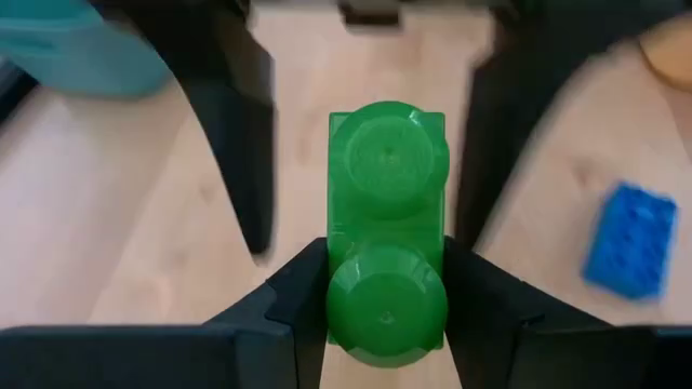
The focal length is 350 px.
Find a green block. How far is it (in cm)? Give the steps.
Location: (387, 145)
Opposite edges: (386, 366), (388, 102)
Size in pixels = sqrt((388 - 386)**2 + (366 - 102)**2) = 264 px
Real size ~ 5.9 cm
Depth = focal length * real size / size in pixels = 350 * 5.9 / 264 = 7.8 cm
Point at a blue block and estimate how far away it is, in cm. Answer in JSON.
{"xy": [625, 266], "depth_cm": 18.7}
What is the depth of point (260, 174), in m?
0.106
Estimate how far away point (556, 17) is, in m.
0.077
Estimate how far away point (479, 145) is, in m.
0.101
